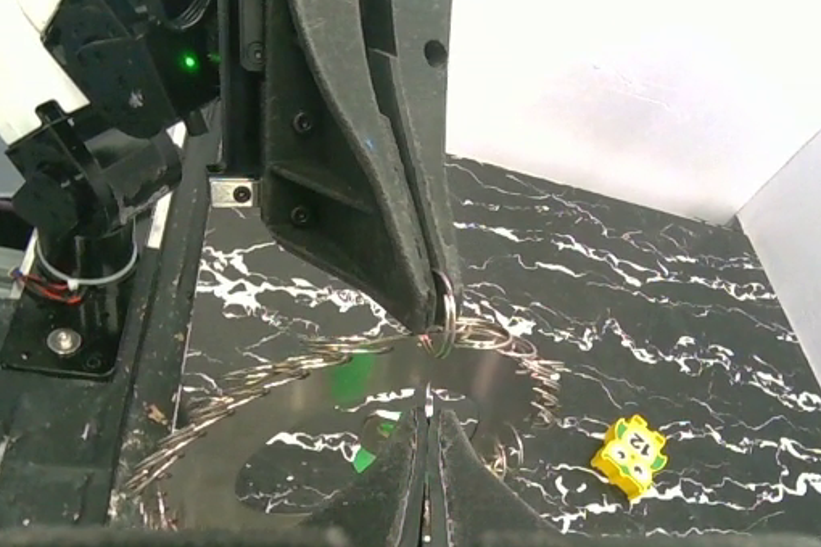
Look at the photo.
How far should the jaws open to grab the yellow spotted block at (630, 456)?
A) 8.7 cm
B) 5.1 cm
B)
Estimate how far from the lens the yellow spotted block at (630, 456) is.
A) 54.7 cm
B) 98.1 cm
A)
